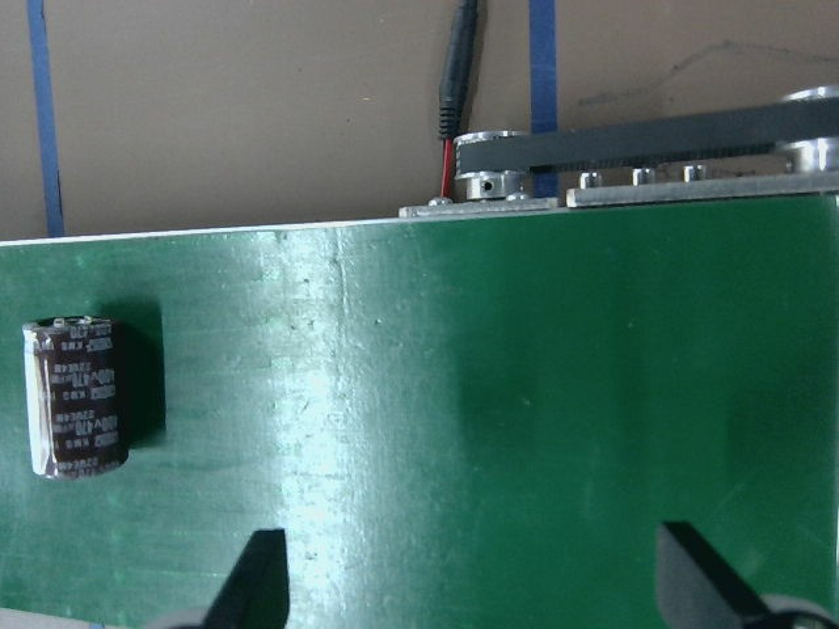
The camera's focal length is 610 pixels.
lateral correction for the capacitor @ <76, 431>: left
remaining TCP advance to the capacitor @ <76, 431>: 0.050 m
